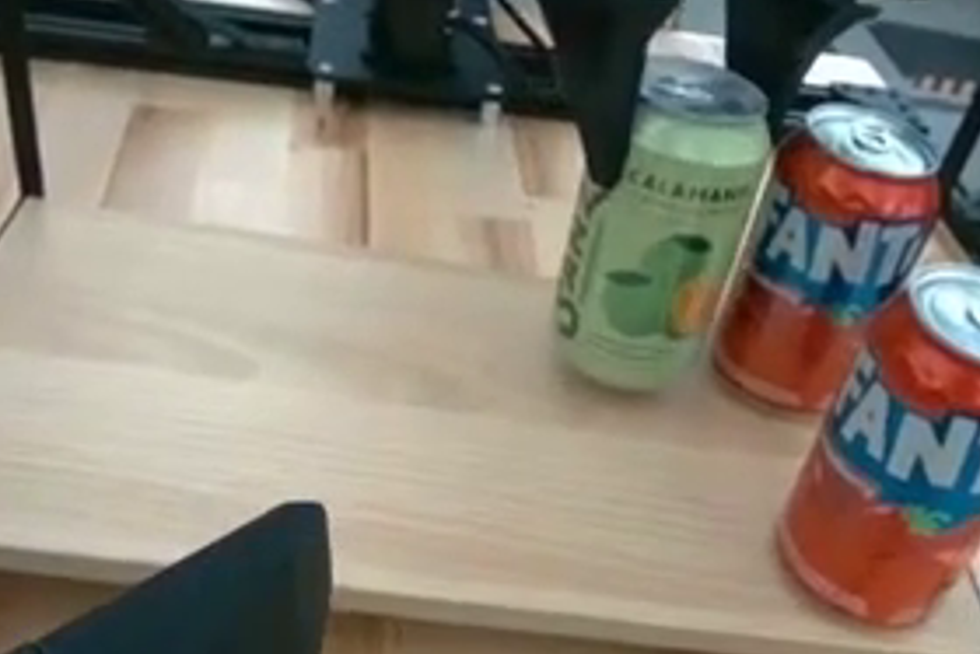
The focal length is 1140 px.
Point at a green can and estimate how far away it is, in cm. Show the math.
Location: (656, 232)
Endpoints: (603, 384), (713, 66)
Apparent size = √((713 - 603)² + (384 - 66)²) = 336 px
Real size ≈ 13.3 cm
Distance from the camera = focal length × real size / apparent size = 1140 × 13.3 / 336 = 45.1 cm
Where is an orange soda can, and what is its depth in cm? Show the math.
Location: (848, 204)
Endpoints: (781, 408), (882, 114)
Apparent size = √((882 - 781)² + (408 - 114)²) = 311 px
Real size ≈ 12.7 cm
Distance from the camera = focal length × real size / apparent size = 1140 × 12.7 / 311 = 46.6 cm
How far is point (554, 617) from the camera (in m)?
0.39
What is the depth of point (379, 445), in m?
0.43
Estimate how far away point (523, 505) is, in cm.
41.9
